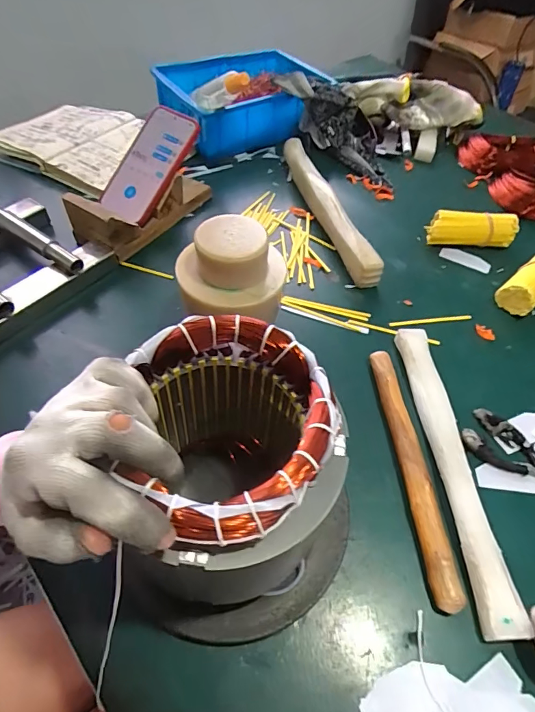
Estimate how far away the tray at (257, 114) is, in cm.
76.8
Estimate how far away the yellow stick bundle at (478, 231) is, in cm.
62.2
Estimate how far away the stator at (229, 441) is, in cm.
29.0
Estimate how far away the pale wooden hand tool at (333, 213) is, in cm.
62.9
